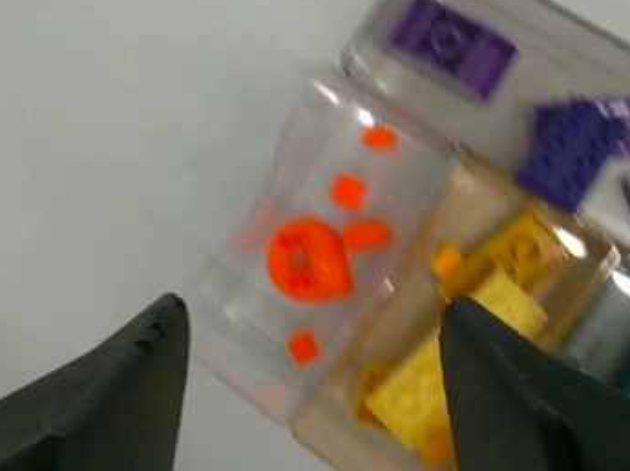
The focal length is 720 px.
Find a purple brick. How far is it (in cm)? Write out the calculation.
Pixel: (433, 35)
Edge pixels: (405, 16), (502, 74)
Size in pixels = sqrt((502 - 405)^2 + (74 - 16)^2) = 113 px
Physical size: about 5.8 cm
Depth = focal length * physical size / size in pixels = 720 * 5.8 / 113 = 37.0 cm
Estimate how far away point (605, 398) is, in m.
0.090
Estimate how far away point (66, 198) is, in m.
0.452
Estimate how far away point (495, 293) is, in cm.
35.2
